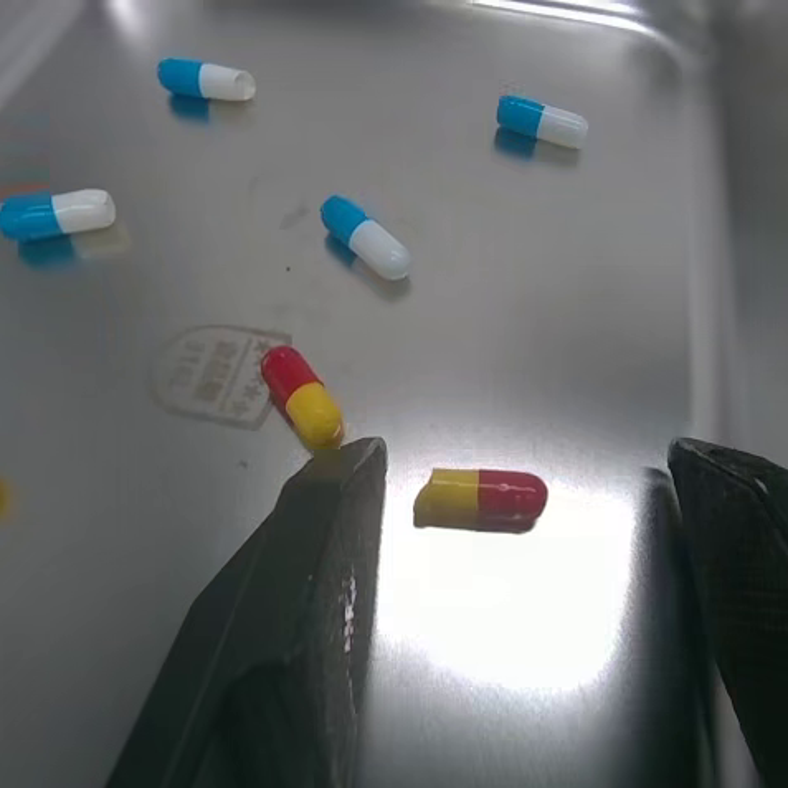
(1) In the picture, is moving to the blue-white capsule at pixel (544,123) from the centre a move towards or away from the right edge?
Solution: towards
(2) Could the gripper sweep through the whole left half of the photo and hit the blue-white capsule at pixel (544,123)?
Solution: no
